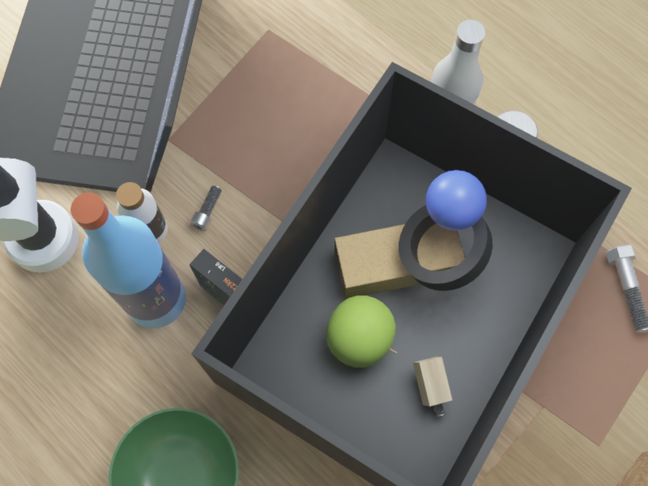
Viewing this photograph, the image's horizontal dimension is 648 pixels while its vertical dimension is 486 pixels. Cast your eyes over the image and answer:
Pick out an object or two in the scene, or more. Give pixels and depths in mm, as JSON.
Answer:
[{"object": "bottle", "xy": [129, 263], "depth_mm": 794}, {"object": "bolt", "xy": [206, 210], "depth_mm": 1018}]

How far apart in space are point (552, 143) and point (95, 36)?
1.144m

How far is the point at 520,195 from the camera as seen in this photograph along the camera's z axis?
99.0 cm

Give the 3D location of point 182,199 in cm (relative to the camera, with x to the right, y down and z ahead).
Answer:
(-18.5, -5.7, 104.3)

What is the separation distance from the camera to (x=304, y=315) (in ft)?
3.227

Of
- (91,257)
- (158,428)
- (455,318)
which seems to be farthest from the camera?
(455,318)

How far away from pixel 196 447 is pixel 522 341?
40.8 centimetres

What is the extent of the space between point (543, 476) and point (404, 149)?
0.884 m

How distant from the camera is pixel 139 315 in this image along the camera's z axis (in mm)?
925

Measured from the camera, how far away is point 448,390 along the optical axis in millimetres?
910

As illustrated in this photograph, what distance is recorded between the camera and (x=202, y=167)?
3.472ft

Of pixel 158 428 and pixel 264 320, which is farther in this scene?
pixel 264 320

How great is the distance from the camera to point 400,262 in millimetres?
952

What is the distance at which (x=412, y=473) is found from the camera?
3.016 feet

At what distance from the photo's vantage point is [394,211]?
1029 millimetres

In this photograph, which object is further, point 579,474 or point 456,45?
point 579,474

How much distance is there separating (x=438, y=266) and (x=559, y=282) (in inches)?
5.58

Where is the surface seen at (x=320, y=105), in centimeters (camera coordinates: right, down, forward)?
(-0.5, -18.8, 108.6)
